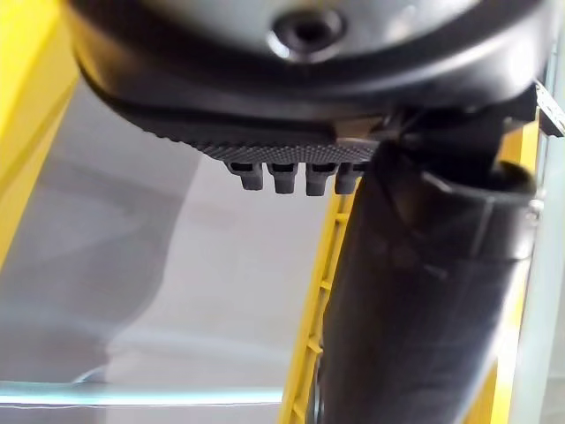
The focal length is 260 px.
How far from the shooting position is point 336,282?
70 millimetres

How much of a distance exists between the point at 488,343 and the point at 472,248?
2.0 cm

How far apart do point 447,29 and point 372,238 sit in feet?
0.123

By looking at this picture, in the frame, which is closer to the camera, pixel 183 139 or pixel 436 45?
pixel 436 45

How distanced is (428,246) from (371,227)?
0.46 inches

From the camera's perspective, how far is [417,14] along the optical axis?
1.60 inches

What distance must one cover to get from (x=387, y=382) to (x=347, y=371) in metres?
0.010

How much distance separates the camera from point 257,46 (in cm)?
4.5

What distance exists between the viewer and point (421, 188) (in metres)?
0.049

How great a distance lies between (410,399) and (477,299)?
2.9cm

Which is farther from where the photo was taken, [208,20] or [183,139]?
[183,139]

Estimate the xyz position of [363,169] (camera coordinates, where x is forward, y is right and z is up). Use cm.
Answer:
(9.5, 2.5, 2.0)

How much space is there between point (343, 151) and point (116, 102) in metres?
0.051

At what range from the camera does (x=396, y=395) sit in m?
0.061

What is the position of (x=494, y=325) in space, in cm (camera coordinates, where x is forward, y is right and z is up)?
(5.1, 3.9, -1.9)

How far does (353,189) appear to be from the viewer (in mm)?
124

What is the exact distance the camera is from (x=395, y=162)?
53 mm

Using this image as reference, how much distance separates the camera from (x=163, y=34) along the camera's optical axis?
0.043 metres

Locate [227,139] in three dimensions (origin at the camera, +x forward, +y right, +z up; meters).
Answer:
(0.063, -0.016, 0.020)

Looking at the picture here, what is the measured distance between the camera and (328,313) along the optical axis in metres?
0.074
